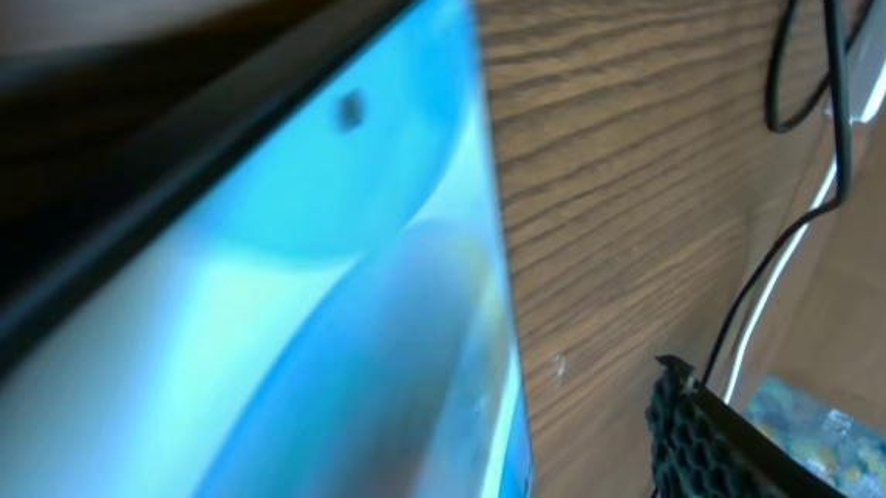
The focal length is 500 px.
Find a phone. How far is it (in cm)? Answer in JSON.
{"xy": [258, 344], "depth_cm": 5.9}
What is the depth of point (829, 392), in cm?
79.7
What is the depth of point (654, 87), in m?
0.14
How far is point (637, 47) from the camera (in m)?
0.13
